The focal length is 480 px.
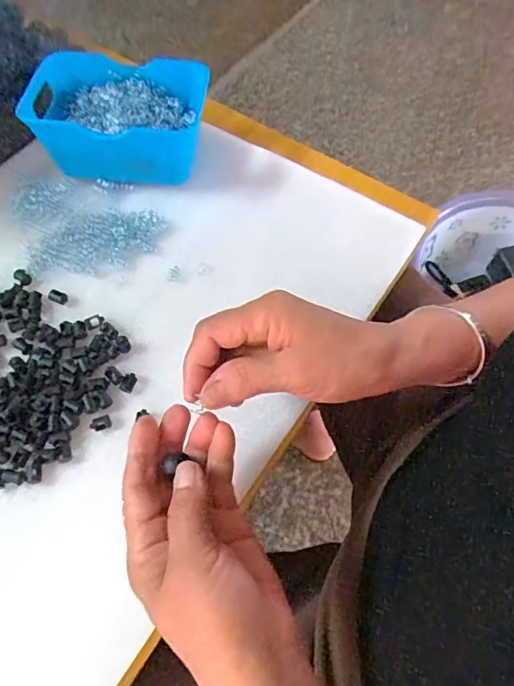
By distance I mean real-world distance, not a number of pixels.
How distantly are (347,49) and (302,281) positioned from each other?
1.024 m

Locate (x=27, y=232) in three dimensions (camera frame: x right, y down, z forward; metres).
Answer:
(-0.203, -0.098, 0.421)

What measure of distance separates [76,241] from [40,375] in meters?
0.128

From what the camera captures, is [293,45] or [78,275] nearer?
[78,275]

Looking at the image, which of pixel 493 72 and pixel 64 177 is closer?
pixel 64 177

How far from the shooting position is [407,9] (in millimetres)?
1218

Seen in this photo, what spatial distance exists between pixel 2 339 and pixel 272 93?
1.034 metres

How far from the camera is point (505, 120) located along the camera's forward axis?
1202mm

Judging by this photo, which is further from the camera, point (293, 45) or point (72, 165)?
point (293, 45)

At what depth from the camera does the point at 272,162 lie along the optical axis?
457mm

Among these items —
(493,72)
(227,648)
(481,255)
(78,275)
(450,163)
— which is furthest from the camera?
(493,72)

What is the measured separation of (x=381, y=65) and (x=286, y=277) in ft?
3.416

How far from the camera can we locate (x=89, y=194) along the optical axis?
443mm

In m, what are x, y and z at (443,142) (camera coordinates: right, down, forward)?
(0.452, -0.486, 1.153)

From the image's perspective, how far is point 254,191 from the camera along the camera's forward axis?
1.441 ft

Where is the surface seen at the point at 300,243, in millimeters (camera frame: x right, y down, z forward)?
(38, -87, 418)

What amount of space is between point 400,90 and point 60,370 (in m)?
1.166

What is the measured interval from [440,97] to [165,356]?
45.12 inches

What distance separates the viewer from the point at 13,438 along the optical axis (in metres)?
0.338

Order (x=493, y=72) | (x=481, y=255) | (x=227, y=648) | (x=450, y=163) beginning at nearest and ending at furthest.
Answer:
(x=227, y=648) → (x=481, y=255) → (x=450, y=163) → (x=493, y=72)

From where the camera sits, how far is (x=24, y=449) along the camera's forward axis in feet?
1.099

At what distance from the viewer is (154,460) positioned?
273mm

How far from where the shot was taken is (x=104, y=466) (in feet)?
1.123
